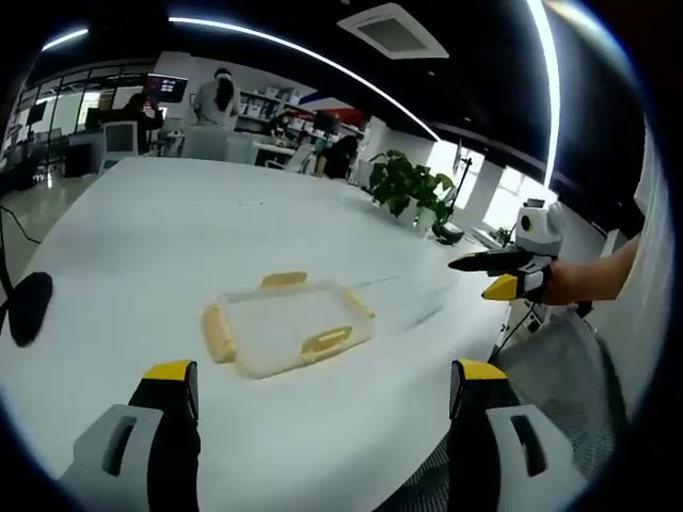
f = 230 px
Given pixel 368,319 and pixel 334,277, return the one closer to the camera.
[A] pixel 368,319
[B] pixel 334,277
Answer: A
camera distance: pixel 471,114 less than pixel 272,99?
[A] No
[B] Yes
Answer: B
What is the distance between the camera and pixel 460,124?
[A] 956 centimetres
[B] 616 centimetres
[C] 256 centimetres
[D] 397 centimetres
Answer: D
Can you tell me whether pixel 258,414 or pixel 360,253 is closer to the camera?
[A] pixel 360,253
[B] pixel 258,414
Answer: B
Using depth, how far is pixel 360,253 from pixel 272,99?
[A] 586 centimetres
[B] 1246 centimetres
Answer: A
